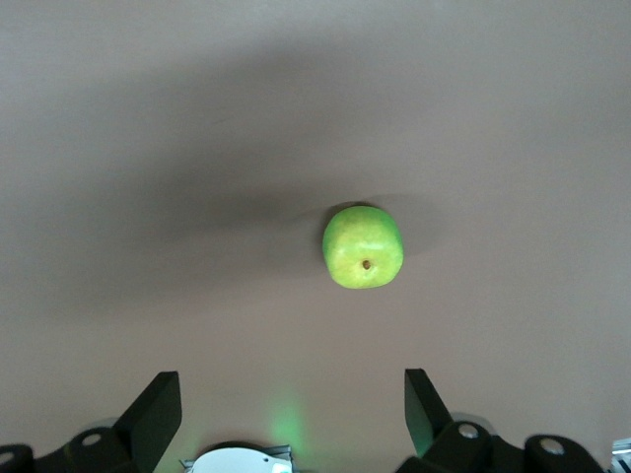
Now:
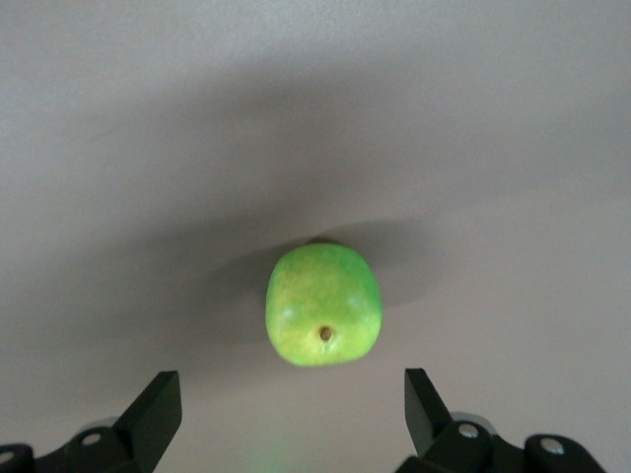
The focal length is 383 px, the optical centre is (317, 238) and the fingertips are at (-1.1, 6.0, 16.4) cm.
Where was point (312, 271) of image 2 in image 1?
[362, 222]
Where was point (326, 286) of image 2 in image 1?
[372, 232]
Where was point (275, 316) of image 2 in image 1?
[336, 250]
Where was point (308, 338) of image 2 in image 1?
[355, 266]
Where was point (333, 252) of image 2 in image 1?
[375, 211]
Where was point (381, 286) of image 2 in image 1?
[400, 240]
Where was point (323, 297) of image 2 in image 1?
[370, 239]
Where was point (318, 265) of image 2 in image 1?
[366, 218]
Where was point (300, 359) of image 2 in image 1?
[346, 281]
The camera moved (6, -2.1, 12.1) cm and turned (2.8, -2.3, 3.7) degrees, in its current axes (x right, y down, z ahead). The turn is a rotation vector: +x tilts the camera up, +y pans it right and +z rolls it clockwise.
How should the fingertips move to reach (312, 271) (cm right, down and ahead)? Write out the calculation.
Match in image 1: (362, 222)
Lens distortion: small
Without the rotation = (362, 222) rotated by (-2.8, 2.3, -3.7) degrees = (377, 237)
Disparity in x = 377 - 312 = 65 px
Pixels from centre = 377 - 317 = 60 px
Depth = (focal length * move right - pixels from centre * move ahead) / disparity = (383 * 6 - 60 * 12.1) / 65 = (2298 - 726) / 65 = 1572 / 65 = 24.2 cm
Right of the camera = (x - centre x) * depth / focal length = (312 - 317) * 24.2 / 383 = -0.3 cm
Down from the camera = (y - centre y) * depth / focal length = (271 - 238) * 24.2 / 383 = 2.1 cm
Offset = (right, down, depth) - fingertips = (-0.3, 2.1, 24.2) - (-1.1, 6.0, 16.4) = (0.8, -3.9, 7.8) cm
Between the fingers? no
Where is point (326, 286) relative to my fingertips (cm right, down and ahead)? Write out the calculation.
Match in image 1: (372, 232)
Lens distortion: small
Without the rotation = (372, 232) rotated by (-2.8, 2.3, -3.7) degrees = (388, 247)
Disparity in x = 388 - 326 = 62 px
Pixels from centre = 388 - 317 = 71 px
Depth = (focal length * move right - pixels from centre * move ahead) / disparity = (383 * 6 - 71 * 12.1) / 62 = (2298 - 859.1) / 62 = 1438.9 / 62 = 23.2 cm
Right of the camera = (x - centre x) * depth / focal length = (326 - 317) * 23.2 / 383 = 0.5 cm
Down from the camera = (y - centre y) * depth / focal length = (286 - 238) * 23.2 / 383 = 2.9 cm
Offset = (right, down, depth) - fingertips = (0.5, 2.9, 23.2) - (-1.1, 6.0, 16.4) = (1.6, -3.1, 6.8) cm
Between the fingers? no
